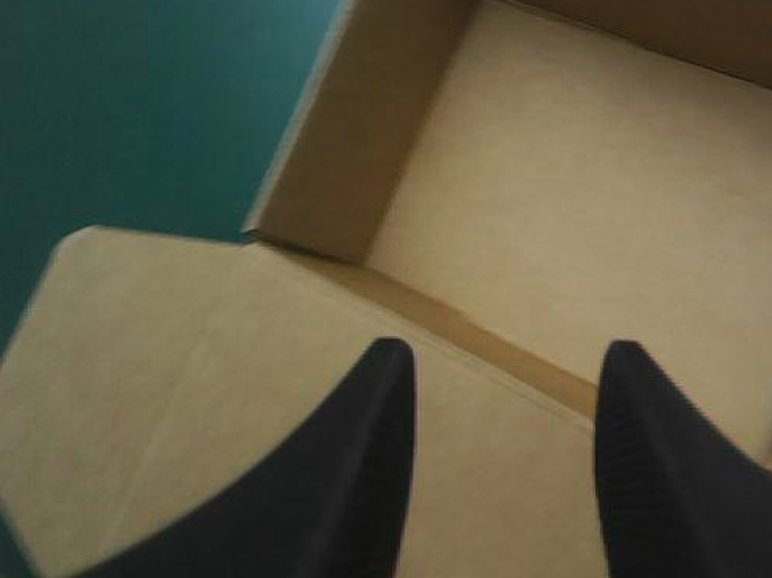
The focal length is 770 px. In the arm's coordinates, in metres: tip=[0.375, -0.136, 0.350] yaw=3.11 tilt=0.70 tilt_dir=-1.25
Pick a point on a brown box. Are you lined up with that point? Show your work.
Brown box: pixel (624, 181)
Going straight down, the gripper lands at: (648, 414)
Error right in the picture ≈ -0.009 m
Error up in the picture ≈ 0.119 m
Picture right, in the arm's axes = (cos(yaw), sin(yaw)) = (cos(3.11), sin(3.11)) = (-1.000, 0.032)
Picture up, in the arm's axes = (-sin(yaw), cos(yaw)) = (-0.032, -1.000)
Move = error right * picture right + error up * picture up = -0.009 * (-1.000, 0.032) + 0.119 * (-0.032, -1.000) = (0.005, -0.119) m
Target = tip + move = (0.375, -0.136) + (0.005, -0.119) = (0.380, -0.255) m
Distance to move = sqrt(0.005^2 + (-0.119)^2) = 0.119 m
Lined up (within 0.02 m)? 0.119 >= 0.02, so no
